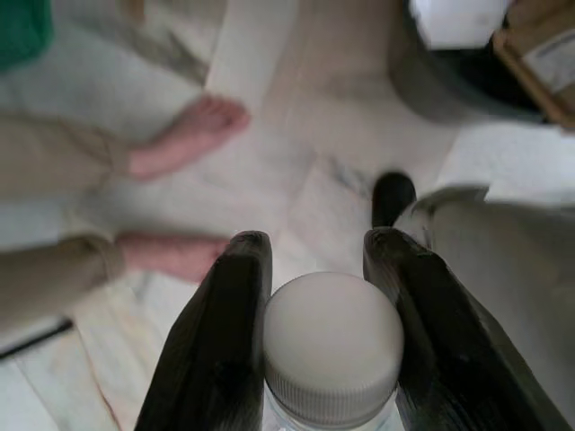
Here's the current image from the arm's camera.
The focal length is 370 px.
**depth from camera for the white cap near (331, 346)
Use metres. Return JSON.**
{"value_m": 0.068}

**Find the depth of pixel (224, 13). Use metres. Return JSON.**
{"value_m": 0.622}

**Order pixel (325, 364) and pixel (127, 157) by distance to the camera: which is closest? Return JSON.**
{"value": "pixel (325, 364)"}

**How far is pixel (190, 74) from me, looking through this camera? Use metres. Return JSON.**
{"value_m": 0.645}

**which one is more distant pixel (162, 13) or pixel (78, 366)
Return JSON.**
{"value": "pixel (78, 366)"}

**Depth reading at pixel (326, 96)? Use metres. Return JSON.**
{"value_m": 0.616}

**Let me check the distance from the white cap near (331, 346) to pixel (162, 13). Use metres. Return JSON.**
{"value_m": 0.720}

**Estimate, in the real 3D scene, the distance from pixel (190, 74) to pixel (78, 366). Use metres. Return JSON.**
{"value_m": 0.639}

